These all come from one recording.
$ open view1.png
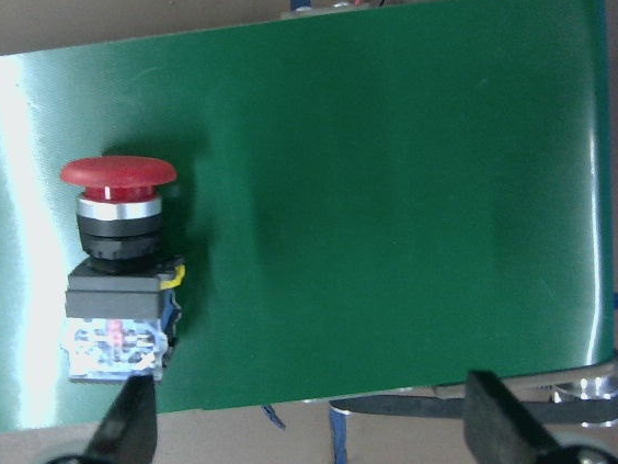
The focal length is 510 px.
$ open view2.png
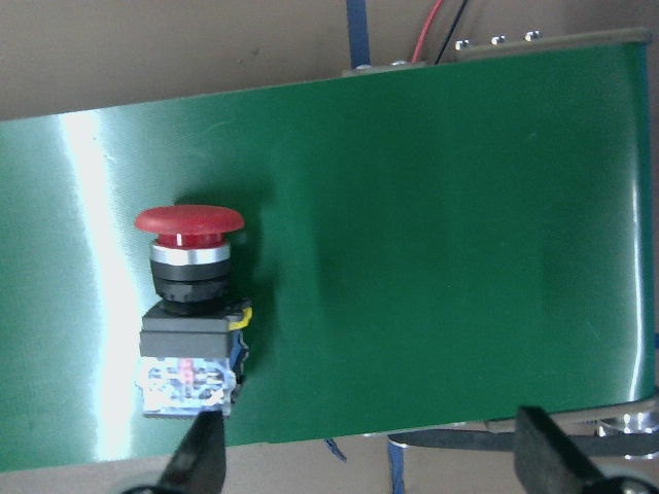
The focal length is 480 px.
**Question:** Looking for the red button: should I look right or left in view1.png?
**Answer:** left

